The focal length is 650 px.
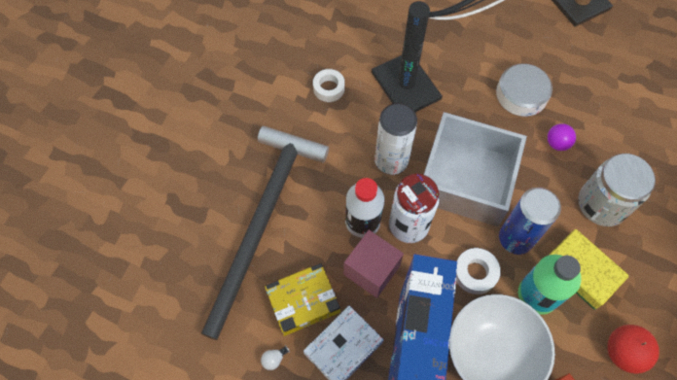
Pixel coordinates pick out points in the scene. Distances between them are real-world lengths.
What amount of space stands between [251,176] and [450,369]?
1.354 feet

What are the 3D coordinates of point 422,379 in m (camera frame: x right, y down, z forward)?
(0.091, 0.206, 0.707)

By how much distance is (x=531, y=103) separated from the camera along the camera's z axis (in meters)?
1.027

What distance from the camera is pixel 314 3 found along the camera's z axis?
1151 mm

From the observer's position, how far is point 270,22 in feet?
3.719

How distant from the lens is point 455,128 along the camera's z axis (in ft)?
3.300

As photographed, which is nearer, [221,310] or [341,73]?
[221,310]

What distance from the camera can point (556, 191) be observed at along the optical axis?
1003mm

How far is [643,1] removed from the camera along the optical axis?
1.155 meters

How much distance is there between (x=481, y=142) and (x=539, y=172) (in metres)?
0.103

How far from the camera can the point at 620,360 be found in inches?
33.88

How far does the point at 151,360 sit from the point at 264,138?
0.363 m

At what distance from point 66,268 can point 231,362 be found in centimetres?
28.3

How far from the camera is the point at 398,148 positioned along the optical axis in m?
0.929

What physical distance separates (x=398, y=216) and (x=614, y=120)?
0.429m

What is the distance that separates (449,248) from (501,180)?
5.56 inches

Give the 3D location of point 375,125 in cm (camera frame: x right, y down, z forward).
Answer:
(6.1, -10.4, 105.0)

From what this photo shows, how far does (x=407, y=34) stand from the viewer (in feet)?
3.086

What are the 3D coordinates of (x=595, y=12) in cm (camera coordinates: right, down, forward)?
(45.2, -31.3, 112.6)
